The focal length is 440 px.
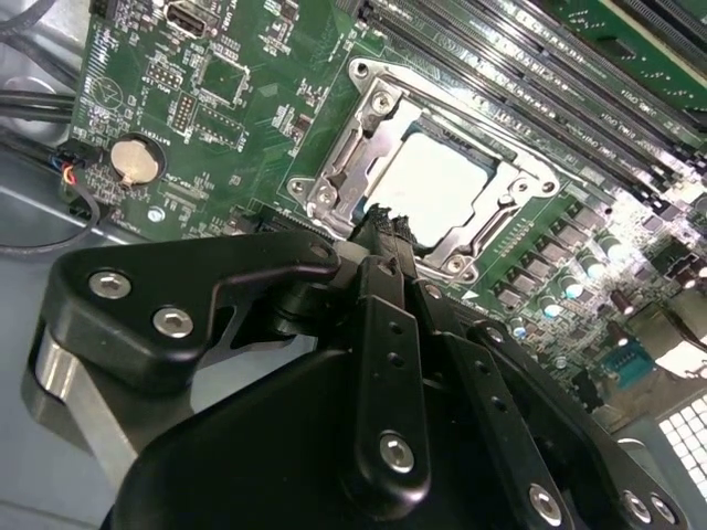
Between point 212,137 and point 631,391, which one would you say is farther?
point 631,391

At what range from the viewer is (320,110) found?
0.576 ft

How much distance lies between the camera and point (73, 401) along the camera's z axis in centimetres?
7.0

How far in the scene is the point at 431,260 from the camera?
20.6cm

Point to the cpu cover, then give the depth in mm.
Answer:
[359,80], 167 mm

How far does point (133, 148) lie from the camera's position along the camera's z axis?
0.596ft

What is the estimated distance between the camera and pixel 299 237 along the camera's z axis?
0.111 m

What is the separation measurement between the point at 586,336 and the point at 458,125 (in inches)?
5.60

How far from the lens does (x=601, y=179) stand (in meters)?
0.186

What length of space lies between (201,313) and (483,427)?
0.171ft

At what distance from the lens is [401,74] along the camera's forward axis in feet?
0.541

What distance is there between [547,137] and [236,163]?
0.426ft

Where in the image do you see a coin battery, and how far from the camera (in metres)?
(136, 161), 0.185 metres

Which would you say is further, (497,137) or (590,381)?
(590,381)

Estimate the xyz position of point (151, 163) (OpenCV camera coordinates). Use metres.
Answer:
(-0.085, -0.042, 0.185)

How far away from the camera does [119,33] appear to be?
16.3 cm

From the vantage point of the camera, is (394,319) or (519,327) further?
(519,327)

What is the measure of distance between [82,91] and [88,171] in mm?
36

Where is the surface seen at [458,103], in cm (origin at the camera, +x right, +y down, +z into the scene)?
(4.2, -6.2, 16.9)
